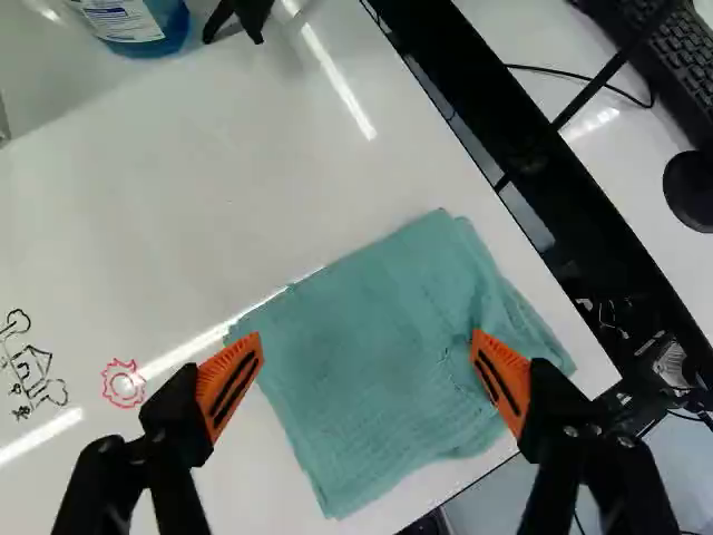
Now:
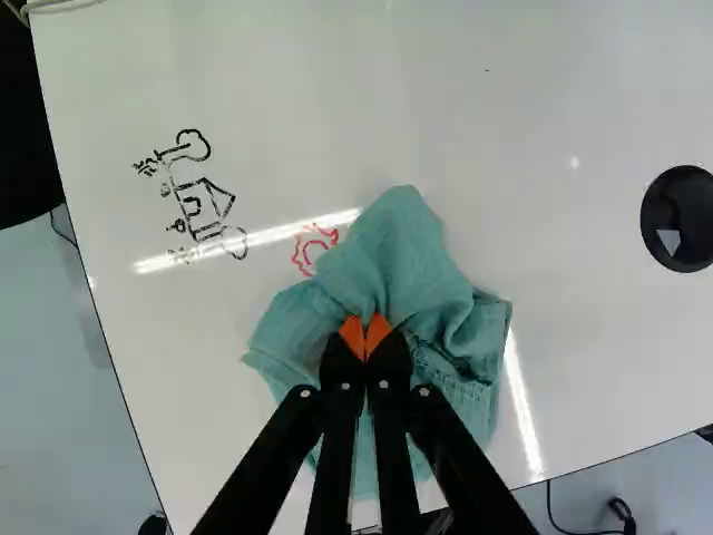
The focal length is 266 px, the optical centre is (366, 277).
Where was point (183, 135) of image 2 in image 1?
[11, 315]
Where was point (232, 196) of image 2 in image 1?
[50, 354]
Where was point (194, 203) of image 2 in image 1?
[24, 367]
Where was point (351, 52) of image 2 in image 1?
[123, 218]
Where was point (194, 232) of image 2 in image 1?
[27, 391]
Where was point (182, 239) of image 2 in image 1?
[20, 399]
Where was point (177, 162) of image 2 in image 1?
[9, 337]
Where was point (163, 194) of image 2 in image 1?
[3, 366]
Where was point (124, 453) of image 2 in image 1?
out of view
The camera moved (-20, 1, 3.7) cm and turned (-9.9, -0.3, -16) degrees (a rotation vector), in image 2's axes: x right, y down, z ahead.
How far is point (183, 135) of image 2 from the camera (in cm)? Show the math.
Match in image 1: (11, 315)
Lens distortion: too large to triangulate
Depth: about 21.0 cm
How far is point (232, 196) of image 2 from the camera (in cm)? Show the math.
Match in image 1: (50, 354)
Lens distortion: too large to triangulate
Depth: about 21.3 cm
